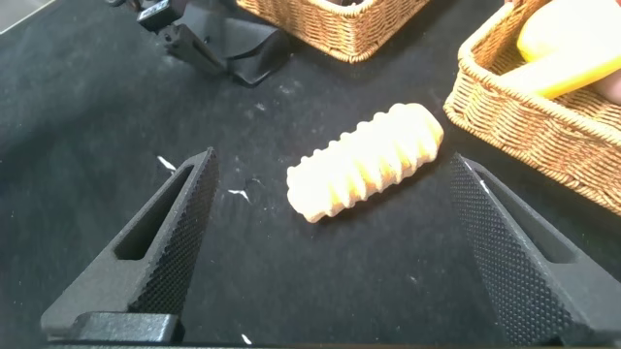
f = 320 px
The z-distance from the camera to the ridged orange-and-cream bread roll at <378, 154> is 0.26 m.
